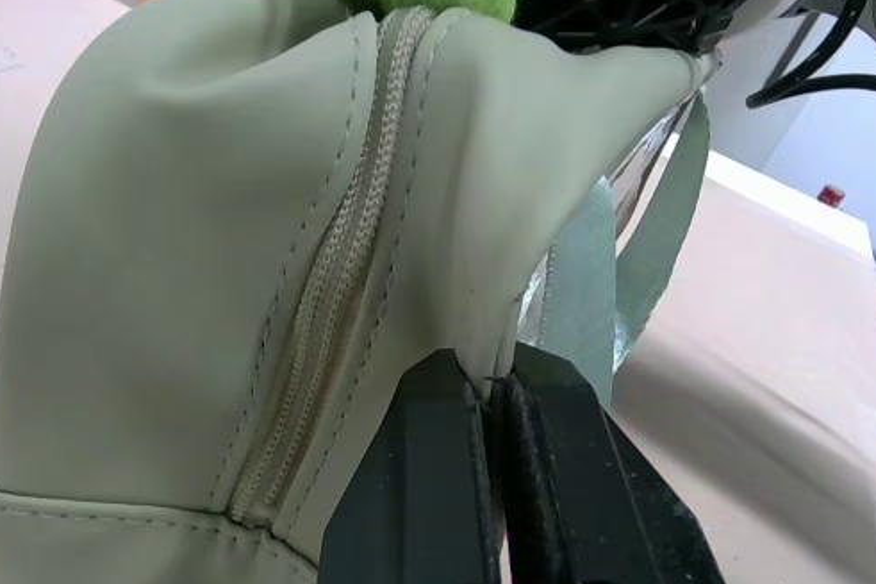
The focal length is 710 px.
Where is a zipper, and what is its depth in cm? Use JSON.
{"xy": [329, 304], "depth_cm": 10.9}
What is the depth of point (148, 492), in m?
0.120
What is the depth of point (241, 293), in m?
0.110
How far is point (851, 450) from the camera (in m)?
0.355
